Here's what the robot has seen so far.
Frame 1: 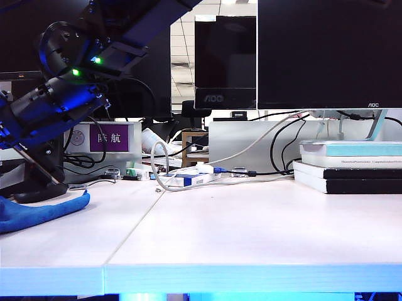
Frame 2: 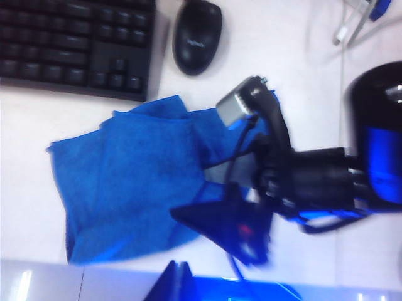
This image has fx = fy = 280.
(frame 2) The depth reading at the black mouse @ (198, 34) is 14.4 inches.
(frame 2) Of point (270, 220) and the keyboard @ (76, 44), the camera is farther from the keyboard @ (76, 44).
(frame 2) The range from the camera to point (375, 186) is 8.1 inches.
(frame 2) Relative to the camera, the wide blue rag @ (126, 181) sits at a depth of 12.8 inches.
